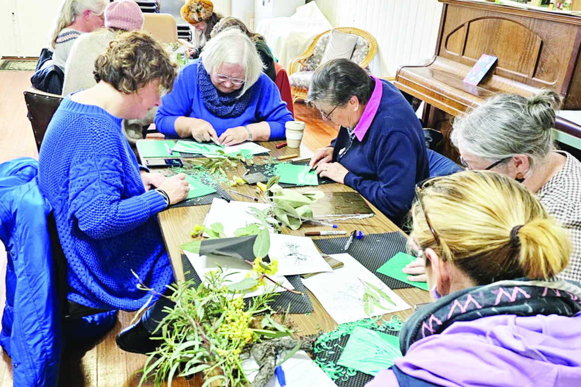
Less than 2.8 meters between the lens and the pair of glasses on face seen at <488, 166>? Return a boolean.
true
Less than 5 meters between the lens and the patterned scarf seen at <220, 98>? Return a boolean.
true
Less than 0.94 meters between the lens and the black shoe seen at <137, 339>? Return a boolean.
false
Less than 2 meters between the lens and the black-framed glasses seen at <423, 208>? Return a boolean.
true
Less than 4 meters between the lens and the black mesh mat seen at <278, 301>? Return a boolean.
true
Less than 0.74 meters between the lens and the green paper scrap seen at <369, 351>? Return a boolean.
false
